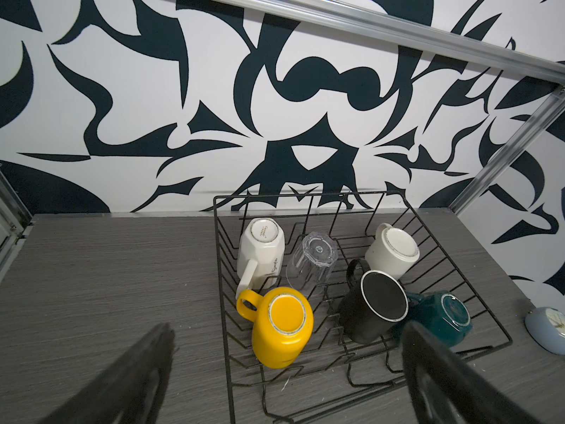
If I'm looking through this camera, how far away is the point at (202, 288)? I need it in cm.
Looking through the camera, the point at (202, 288) is about 44.8 cm away.
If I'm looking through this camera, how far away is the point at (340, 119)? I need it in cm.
Looking through the camera, the point at (340, 119) is about 50.9 cm away.
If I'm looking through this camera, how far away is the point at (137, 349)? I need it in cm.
Looking through the camera, the point at (137, 349) is about 8.3 cm away.
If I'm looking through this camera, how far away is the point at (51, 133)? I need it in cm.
Looking through the camera, the point at (51, 133) is about 40.1 cm away.
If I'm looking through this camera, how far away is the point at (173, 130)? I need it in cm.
Looking through the camera, the point at (173, 130) is about 44.4 cm away.
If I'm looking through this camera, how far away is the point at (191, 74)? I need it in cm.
Looking through the camera, the point at (191, 74) is about 38.7 cm away.
